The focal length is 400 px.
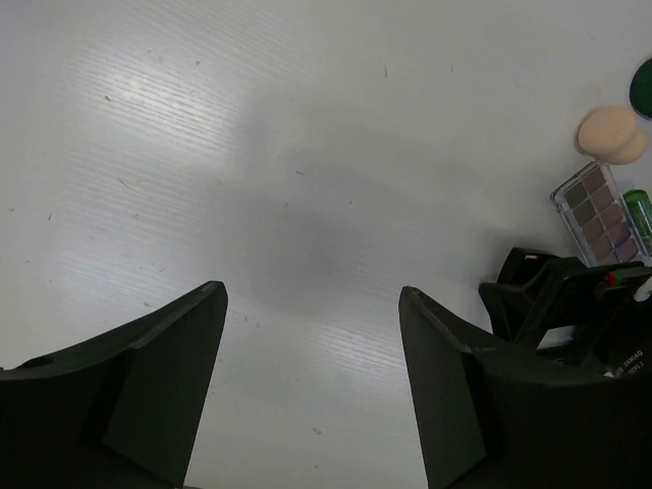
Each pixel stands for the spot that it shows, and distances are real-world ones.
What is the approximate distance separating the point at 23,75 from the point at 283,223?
0.19 metres

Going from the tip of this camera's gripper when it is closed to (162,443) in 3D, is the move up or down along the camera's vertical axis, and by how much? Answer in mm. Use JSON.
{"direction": "down", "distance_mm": 31}

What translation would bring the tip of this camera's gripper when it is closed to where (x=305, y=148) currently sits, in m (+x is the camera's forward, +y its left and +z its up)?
(0.148, 0.010, 0.091)

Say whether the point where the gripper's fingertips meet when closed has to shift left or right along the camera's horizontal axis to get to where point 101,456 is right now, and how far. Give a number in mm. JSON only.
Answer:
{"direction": "left", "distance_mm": 35}

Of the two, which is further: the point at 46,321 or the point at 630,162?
the point at 630,162

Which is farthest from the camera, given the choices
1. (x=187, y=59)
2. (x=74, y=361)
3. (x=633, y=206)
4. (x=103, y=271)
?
(x=633, y=206)

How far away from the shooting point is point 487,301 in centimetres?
33.6

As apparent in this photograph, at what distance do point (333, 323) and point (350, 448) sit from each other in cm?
13.4

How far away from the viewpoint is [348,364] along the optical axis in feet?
1.16

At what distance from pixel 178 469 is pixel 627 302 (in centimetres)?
25.2

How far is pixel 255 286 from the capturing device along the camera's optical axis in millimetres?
319

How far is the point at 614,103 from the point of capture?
33.5cm

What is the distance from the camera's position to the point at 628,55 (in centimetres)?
32.5

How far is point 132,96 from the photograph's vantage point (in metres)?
0.27

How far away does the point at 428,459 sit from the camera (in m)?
0.11

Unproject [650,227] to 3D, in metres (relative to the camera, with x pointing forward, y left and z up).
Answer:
(0.357, -0.293, 0.019)

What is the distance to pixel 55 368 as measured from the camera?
0.229 ft

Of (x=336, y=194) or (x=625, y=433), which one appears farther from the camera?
(x=336, y=194)

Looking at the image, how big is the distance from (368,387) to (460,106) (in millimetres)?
252

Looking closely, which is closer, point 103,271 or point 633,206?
point 103,271

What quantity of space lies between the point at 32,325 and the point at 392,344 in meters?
0.29

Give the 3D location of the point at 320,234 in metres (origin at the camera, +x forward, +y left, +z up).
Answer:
(0.317, 0.005, 0.011)

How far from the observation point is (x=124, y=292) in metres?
0.30

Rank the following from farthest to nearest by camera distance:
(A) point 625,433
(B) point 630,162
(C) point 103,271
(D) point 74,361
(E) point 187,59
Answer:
(B) point 630,162, (C) point 103,271, (E) point 187,59, (D) point 74,361, (A) point 625,433

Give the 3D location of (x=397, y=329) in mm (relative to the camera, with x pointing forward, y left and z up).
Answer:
(353, -63, -72)

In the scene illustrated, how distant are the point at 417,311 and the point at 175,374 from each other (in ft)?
0.23

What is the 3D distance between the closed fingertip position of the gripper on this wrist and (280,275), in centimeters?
17.3
